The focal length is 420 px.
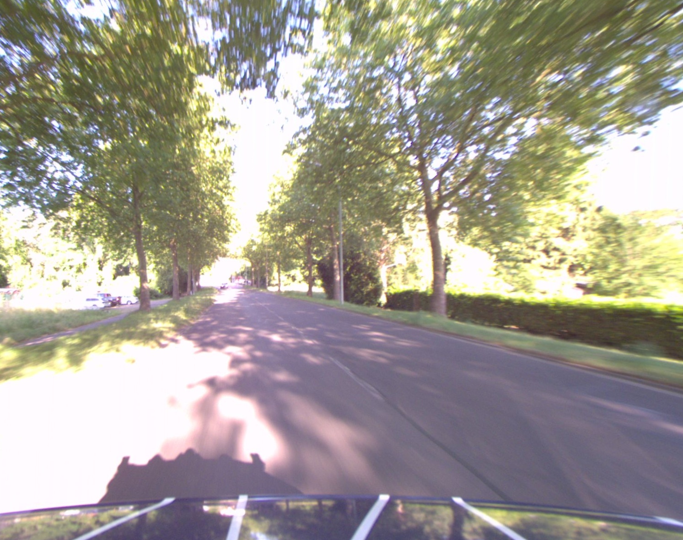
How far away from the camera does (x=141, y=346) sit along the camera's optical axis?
959 cm

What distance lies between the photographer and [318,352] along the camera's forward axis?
9.89 metres

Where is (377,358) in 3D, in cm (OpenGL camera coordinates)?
(63, -191, -929)

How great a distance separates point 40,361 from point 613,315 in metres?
19.2

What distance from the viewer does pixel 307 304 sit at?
29.8m

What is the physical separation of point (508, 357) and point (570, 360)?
114 cm

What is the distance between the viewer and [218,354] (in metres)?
9.58

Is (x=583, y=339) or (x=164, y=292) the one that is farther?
(x=164, y=292)

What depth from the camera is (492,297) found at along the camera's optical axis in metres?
25.9

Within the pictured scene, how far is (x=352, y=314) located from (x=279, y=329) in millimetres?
6248

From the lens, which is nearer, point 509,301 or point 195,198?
point 509,301

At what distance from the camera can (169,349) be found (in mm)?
10275

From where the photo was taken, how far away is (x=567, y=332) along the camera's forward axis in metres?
20.5

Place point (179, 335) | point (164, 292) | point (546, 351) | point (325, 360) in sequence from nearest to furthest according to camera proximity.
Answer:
point (325, 360) → point (546, 351) → point (179, 335) → point (164, 292)

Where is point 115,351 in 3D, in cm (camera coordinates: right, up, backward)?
(-519, -186, -855)

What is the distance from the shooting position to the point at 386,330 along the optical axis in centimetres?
1425

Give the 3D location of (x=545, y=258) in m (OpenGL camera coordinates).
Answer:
(17.42, 0.96, -43.38)

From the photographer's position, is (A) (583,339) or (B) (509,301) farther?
(B) (509,301)

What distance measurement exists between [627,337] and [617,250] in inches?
364

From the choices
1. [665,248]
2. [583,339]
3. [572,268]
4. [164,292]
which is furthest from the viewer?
[164,292]

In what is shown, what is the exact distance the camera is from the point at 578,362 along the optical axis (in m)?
8.56

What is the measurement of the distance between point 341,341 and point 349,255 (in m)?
34.5

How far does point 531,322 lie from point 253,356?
1709 centimetres
